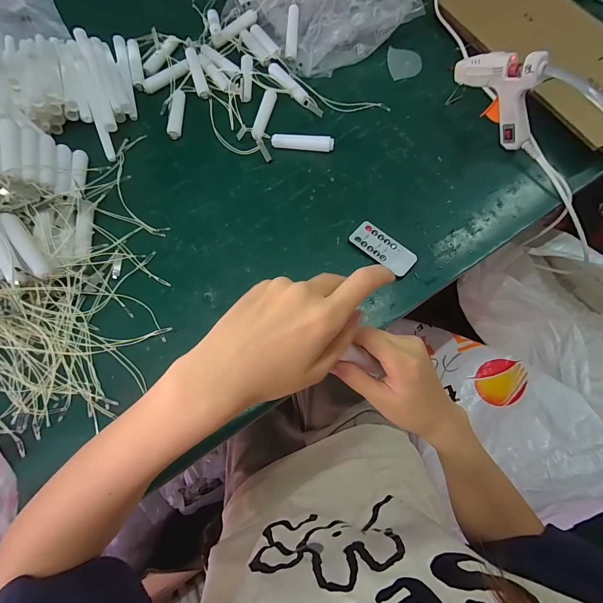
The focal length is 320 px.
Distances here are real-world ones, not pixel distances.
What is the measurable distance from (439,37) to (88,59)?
57.6 cm

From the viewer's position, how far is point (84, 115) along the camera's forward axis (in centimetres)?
46.7

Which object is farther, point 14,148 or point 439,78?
point 439,78

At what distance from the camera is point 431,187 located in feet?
1.45

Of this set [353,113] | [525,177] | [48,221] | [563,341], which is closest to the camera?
[48,221]

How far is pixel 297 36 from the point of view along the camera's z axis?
1.779 feet

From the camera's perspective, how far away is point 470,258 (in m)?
0.40

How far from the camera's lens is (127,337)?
374 millimetres

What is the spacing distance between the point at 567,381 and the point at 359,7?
0.71 m

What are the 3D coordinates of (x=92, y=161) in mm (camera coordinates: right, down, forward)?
(-317, -213, 482)

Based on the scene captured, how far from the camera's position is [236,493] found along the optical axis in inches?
21.99

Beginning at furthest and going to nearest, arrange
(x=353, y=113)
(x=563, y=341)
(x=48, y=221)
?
(x=563, y=341), (x=353, y=113), (x=48, y=221)

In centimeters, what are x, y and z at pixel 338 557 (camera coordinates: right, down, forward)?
(3.3, 23.4, 29.1)

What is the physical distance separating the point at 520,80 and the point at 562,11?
0.28 m

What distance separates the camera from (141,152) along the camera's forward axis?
1.588 ft

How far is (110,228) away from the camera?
43.0cm

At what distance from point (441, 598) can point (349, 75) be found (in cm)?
65.6

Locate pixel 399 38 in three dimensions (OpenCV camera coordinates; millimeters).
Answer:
(175, -468, 565)

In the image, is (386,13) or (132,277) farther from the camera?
(386,13)

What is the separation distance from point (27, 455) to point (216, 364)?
306 millimetres

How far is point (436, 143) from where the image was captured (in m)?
0.47

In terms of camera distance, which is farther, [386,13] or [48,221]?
[386,13]

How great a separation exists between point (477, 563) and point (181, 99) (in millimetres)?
671
